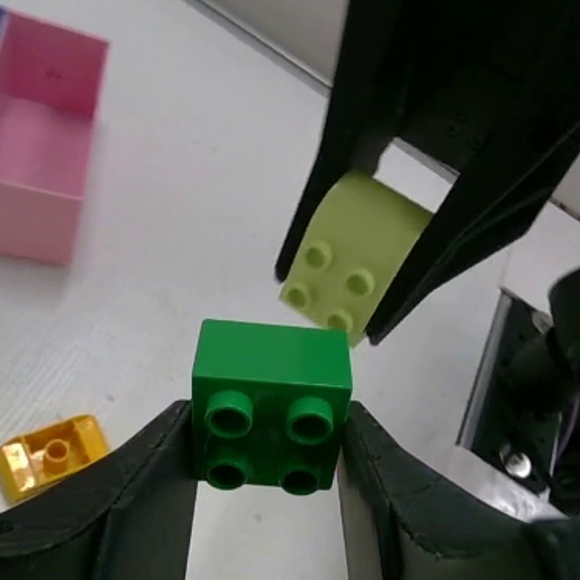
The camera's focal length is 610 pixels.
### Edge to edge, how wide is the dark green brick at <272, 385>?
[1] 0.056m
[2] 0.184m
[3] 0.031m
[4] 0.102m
[3] 0.031m

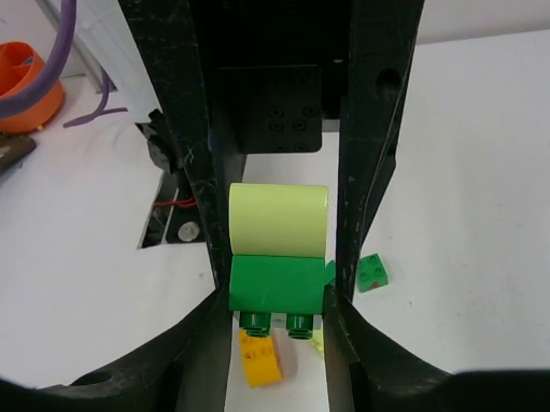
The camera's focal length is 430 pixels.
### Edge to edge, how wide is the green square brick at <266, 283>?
0.019m.

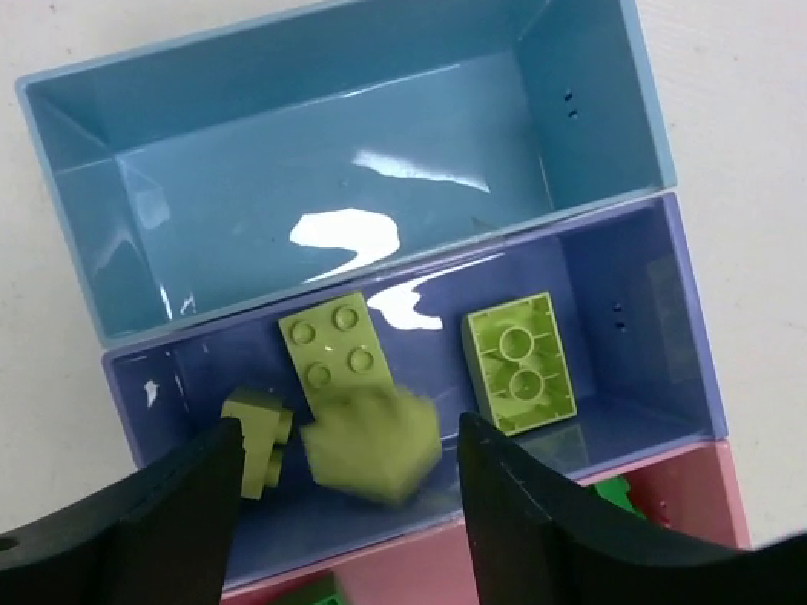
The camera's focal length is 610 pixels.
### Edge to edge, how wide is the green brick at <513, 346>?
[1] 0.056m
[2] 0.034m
[2] 0.034m

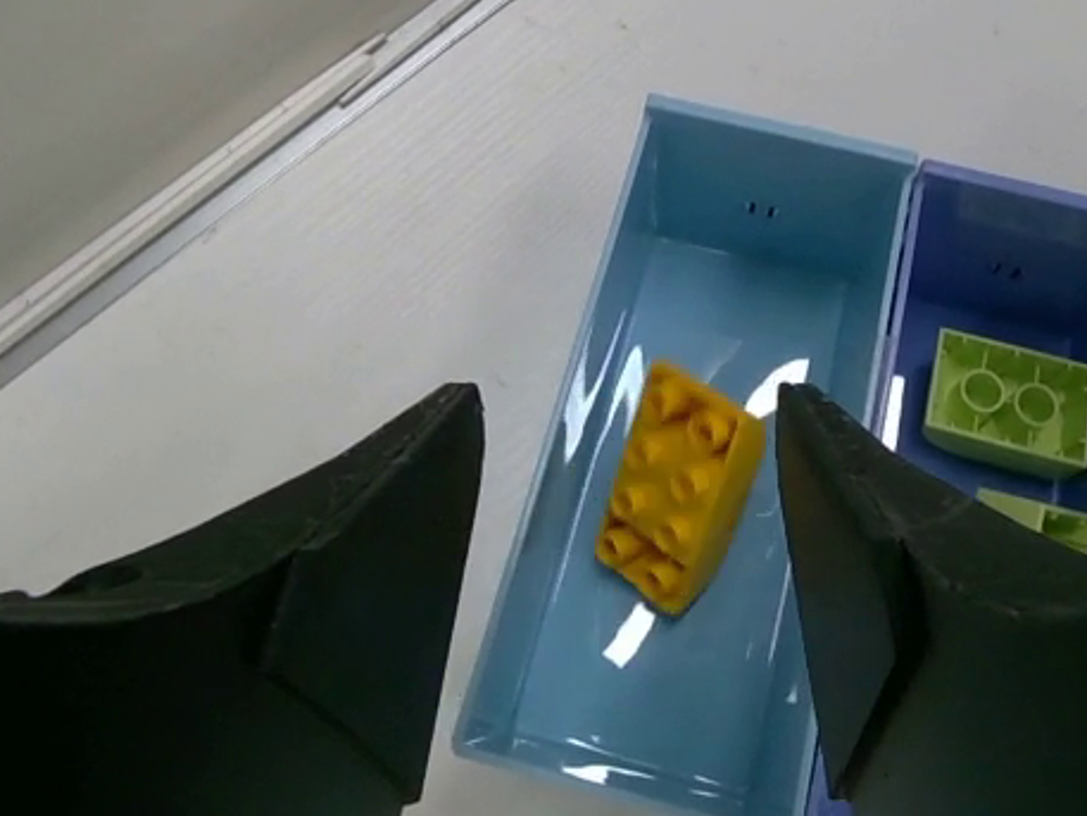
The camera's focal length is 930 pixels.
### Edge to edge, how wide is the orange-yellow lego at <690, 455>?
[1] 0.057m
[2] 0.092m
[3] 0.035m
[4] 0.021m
[3] 0.035m

